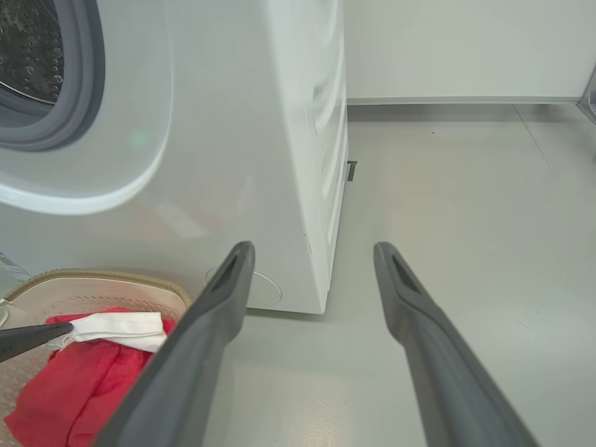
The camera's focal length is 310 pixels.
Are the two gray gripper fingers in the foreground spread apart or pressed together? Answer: The two gray fingers are spread apart.
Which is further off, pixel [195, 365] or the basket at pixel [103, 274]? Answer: the basket at pixel [103, 274]
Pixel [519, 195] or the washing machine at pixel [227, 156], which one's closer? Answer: the washing machine at pixel [227, 156]
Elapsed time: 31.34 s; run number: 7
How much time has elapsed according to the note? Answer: The elapsed time is 31.34 s.
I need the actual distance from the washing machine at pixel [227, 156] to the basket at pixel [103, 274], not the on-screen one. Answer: approx. 10.3 in
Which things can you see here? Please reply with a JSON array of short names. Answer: ["white front-loading machine", "basket", "red cloth", "white cloth", "gray gripper fingers", "dark pointed tool tip", "gray floor"]
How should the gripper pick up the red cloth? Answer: Pinch a loose fold of the cloth and lift it slowly so it doesn't snag on its container or drag other items along.
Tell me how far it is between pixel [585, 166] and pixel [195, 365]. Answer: approx. 33.3 in
